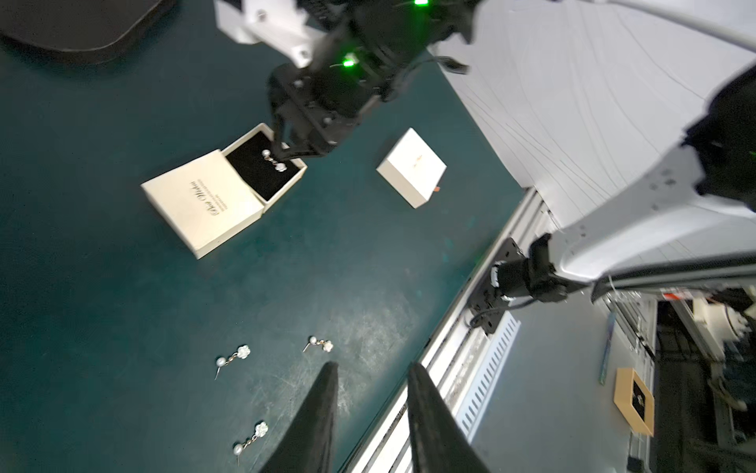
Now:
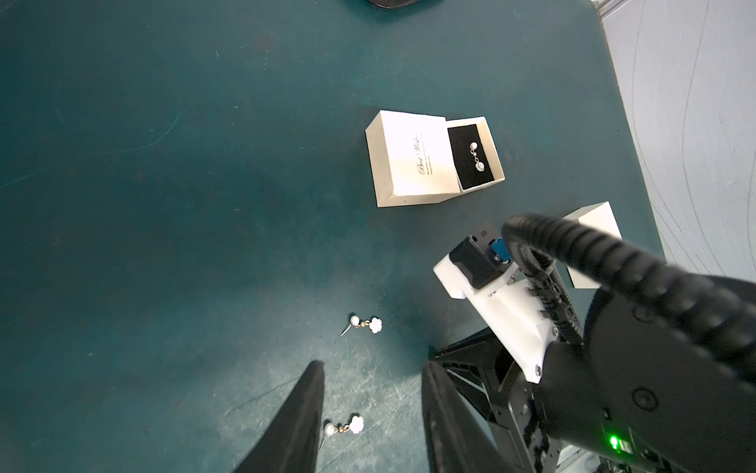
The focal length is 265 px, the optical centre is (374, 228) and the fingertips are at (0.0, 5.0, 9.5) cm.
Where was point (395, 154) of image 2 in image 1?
[178, 214]
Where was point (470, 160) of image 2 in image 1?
[269, 166]
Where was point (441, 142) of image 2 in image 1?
[226, 173]
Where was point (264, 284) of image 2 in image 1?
[113, 394]
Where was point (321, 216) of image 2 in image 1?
[142, 302]
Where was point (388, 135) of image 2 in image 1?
[161, 202]
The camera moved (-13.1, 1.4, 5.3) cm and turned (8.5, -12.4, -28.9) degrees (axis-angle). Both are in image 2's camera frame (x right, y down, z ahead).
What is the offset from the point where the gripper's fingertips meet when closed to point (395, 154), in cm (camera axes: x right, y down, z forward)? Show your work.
Match in image 1: (178, 214)
Lens distortion: small
Without the rotation = (178, 214) rotated by (-8.5, 12.4, 28.9) degrees = (273, 183)
Shift in x = 273 - 395 = -122 px
Pixels from centre = 273 - 374 = -101 px
Depth = (focal length * move right - pixels from centre * move ahead) / shift = (265 * (-13.1) - (-101) * 5.3) / (-122) = (-3471.5 - (-535.3)) / (-122) = -2936.2 / (-122) = 24.1 cm
Right of the camera: about 1.9 cm
Down from the camera: about -6.3 cm
Offset = (right, down, depth) - fingertips = (1.9, -6.3, 24.1) - (0.0, 5.0, 9.5) = (1.9, -11.3, 14.6) cm
If I closed now, would that point be between the fingertips? no
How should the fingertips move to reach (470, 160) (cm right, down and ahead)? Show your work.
Match in image 1: (269, 166)
Lens distortion: small
Without the rotation = (269, 166) rotated by (-8.5, 12.4, 28.9) degrees = (361, 181)
Shift in x = 361 - 470 = -109 px
Pixels from centre = 361 - 374 = -13 px
Depth = (focal length * move right - pixels from centre * move ahead) / shift = (265 * (-13.1) - (-13) * 5.3) / (-109) = (-3471.5 - (-68.9)) / (-109) = -3402.6 / (-109) = 31.2 cm
Right of the camera: about 11.3 cm
Down from the camera: about -7.5 cm
Offset = (right, down, depth) - fingertips = (11.3, -7.5, 31.2) - (0.0, 5.0, 9.5) = (11.3, -12.5, 21.7) cm
If I closed now, would that point be between the fingertips? no
